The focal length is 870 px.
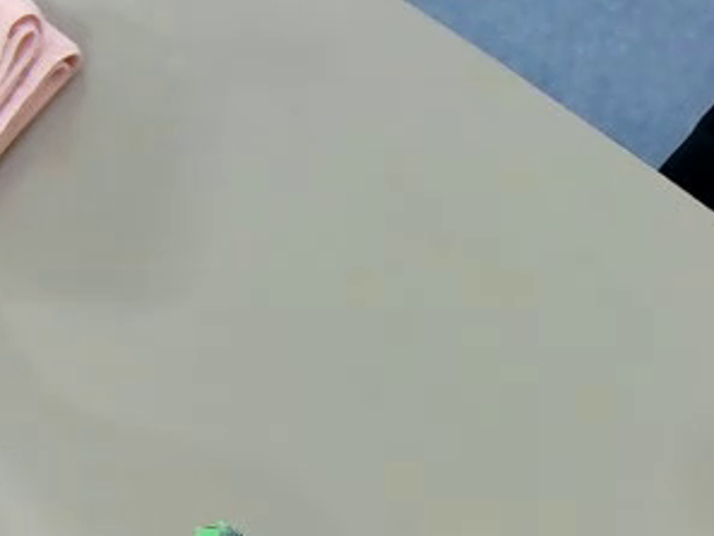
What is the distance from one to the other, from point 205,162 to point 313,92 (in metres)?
0.109

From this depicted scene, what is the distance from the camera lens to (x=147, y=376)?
0.658m

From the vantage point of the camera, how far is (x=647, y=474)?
0.606 meters

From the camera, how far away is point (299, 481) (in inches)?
24.53

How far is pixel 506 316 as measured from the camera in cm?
65.7

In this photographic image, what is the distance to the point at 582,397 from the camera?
631 millimetres

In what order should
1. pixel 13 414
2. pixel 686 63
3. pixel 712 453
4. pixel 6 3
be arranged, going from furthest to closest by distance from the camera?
1. pixel 686 63
2. pixel 6 3
3. pixel 13 414
4. pixel 712 453

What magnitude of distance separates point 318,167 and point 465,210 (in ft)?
0.410

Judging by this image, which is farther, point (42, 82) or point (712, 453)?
point (42, 82)

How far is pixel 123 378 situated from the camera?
660mm

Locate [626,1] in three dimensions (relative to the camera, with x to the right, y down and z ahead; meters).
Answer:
(0.583, -0.601, 1.812)

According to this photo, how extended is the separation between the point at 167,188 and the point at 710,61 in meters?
1.434

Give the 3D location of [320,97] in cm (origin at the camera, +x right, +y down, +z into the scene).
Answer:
(-3.2, -14.5, 73.6)

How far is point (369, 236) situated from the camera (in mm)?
688

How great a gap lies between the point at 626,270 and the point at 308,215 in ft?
0.840

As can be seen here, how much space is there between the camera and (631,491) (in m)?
0.603

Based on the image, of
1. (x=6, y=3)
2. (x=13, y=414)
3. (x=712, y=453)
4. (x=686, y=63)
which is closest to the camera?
(x=712, y=453)

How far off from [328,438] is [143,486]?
14.5cm

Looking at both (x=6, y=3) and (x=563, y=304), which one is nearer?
(x=563, y=304)

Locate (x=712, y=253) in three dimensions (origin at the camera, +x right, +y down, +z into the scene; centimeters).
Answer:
(28.7, -1.4, 66.7)

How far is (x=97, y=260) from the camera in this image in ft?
2.282

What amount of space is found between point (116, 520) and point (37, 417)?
0.106 meters
